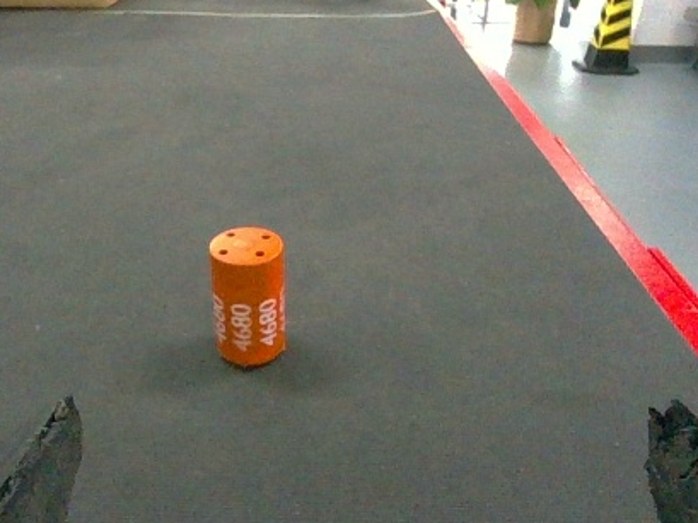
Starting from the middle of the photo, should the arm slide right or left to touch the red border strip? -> Right
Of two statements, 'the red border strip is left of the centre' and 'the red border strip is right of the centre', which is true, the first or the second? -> The second
